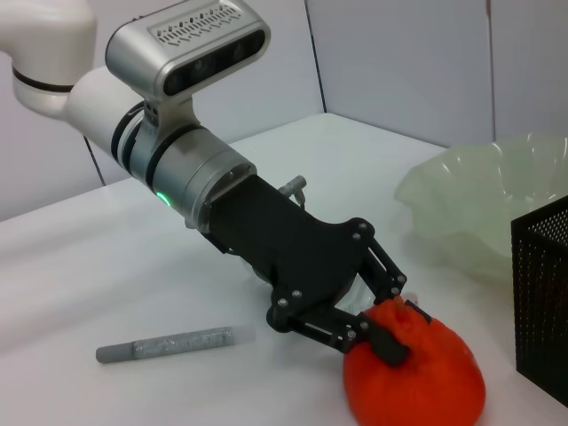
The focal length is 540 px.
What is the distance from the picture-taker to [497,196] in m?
0.535

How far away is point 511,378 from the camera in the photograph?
34.3 cm

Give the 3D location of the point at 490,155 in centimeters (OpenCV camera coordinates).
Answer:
(20.1, -5.9, 54.3)

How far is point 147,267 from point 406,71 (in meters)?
0.418

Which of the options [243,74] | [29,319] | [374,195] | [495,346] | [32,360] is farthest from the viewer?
[243,74]

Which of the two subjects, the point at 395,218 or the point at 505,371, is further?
the point at 395,218

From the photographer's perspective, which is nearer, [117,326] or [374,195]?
[117,326]

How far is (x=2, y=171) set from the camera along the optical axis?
78.9cm

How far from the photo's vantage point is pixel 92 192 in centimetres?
82.9

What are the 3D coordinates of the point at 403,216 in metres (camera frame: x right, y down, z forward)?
(0.119, 0.003, 0.564)

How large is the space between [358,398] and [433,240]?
0.726 ft

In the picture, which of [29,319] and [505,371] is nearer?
[505,371]

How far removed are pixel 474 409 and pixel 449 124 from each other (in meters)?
0.451

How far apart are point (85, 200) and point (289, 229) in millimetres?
559

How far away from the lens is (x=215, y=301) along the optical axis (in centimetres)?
48.9

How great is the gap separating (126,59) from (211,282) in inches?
11.26

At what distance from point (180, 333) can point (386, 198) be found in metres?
0.280

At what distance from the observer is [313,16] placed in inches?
34.64

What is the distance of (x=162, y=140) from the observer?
13.44 inches

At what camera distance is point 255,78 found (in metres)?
0.895

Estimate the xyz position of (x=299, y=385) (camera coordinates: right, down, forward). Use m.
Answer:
(0.007, 0.119, 0.374)

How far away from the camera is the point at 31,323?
1.707 feet

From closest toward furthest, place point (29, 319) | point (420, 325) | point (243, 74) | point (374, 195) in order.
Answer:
point (420, 325), point (29, 319), point (374, 195), point (243, 74)
